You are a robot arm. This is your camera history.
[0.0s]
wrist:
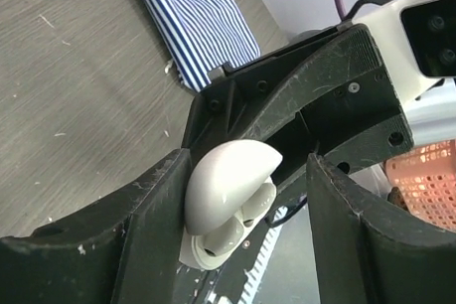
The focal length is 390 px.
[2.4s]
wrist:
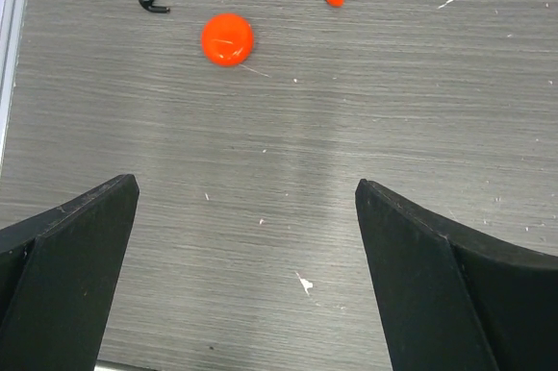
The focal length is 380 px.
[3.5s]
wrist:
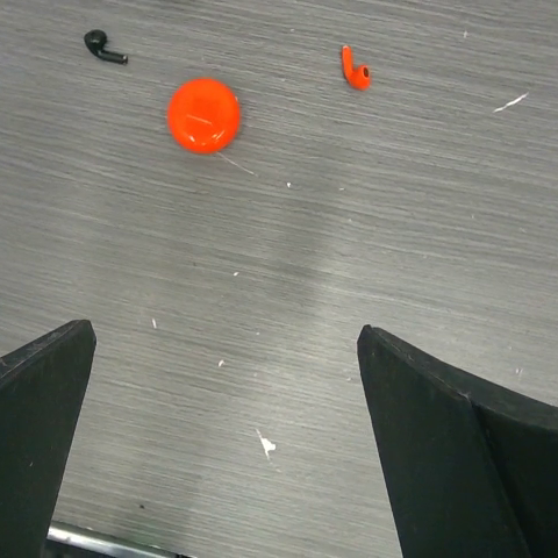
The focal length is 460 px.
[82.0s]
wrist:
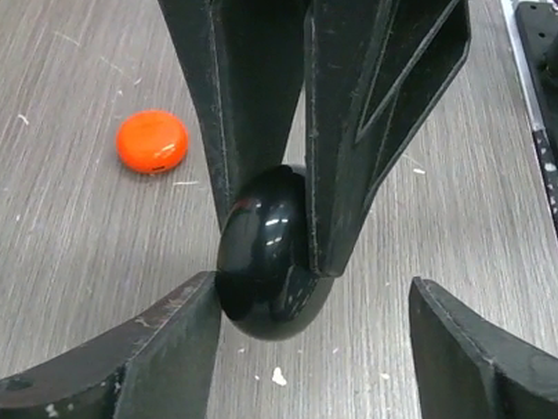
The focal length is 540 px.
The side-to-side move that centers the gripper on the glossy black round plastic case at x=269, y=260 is 1.0 cm left.
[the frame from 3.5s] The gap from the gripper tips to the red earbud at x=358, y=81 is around 23.3 cm.
